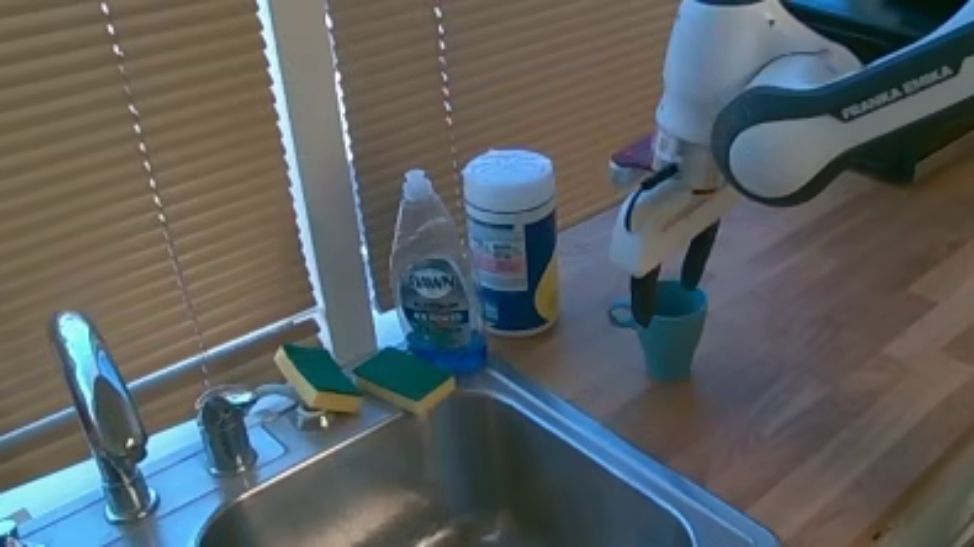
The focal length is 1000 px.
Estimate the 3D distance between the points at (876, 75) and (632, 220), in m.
0.262
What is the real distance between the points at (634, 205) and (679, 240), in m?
0.093
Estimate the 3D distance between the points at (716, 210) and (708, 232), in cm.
3.8
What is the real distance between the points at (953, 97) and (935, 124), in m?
0.024
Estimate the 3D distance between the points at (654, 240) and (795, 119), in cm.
21.2
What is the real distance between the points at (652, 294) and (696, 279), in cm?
9.6
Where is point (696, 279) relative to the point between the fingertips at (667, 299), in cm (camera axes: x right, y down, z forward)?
3.3, -2.1, 1.4
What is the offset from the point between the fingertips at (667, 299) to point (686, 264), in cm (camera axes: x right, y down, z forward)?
2.2, -3.7, 1.4
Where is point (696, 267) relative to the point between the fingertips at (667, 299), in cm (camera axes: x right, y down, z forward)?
3.2, -3.4, 0.6
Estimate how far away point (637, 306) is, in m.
1.009
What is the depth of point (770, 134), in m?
0.755
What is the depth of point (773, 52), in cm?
83.5
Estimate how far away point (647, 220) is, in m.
0.889
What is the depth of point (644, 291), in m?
0.985
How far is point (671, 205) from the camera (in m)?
0.909
